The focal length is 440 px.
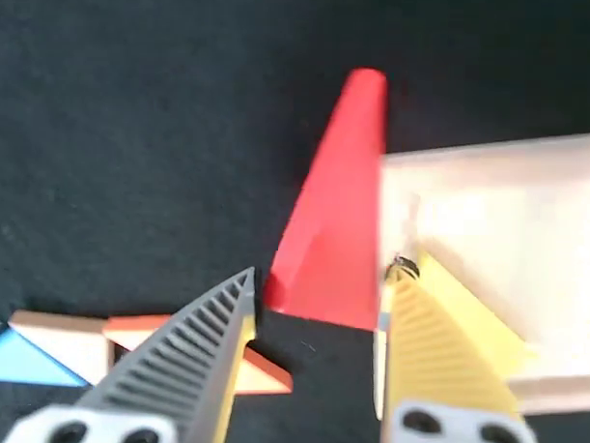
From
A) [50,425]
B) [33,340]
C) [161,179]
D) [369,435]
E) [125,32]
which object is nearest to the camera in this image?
[50,425]

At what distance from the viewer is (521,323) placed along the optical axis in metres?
0.161

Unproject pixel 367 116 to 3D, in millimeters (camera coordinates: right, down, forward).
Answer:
(18, -27, 112)

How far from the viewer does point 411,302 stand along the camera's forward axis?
4.35 inches

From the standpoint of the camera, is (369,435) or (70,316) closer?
(70,316)

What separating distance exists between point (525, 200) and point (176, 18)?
109 mm

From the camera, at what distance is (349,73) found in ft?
0.371

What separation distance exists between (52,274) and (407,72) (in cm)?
13.1

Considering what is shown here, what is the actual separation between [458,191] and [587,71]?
1.69 inches

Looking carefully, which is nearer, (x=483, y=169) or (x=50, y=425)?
(x=50, y=425)

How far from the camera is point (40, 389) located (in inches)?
7.17

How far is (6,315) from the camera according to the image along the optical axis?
16.2cm

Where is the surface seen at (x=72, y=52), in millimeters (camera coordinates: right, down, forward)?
(-58, -44, 113)

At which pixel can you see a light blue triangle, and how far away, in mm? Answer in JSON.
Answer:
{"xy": [23, 359], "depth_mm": 162}

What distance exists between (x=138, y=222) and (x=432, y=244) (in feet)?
0.308

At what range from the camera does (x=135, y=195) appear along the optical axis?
135mm

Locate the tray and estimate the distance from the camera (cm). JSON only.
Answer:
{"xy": [506, 201], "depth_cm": 13.2}

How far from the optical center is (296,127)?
120 millimetres

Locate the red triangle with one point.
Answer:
[337, 201]

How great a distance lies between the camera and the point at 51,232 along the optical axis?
14.2 cm
